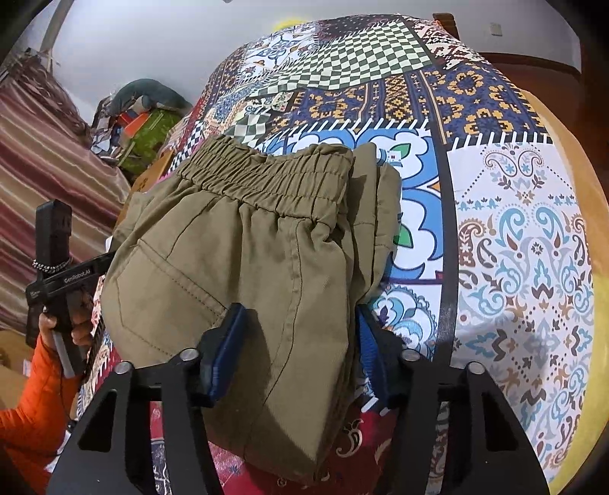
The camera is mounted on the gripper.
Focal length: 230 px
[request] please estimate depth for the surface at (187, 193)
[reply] 6.5 in
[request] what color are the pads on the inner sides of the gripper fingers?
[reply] Dark blue
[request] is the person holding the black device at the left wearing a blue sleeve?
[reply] No, the sleeve is bright orange.
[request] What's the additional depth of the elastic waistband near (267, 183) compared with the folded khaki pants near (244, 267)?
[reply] 0.8 in
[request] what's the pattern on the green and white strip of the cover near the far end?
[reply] It has a checkerboard pattern.
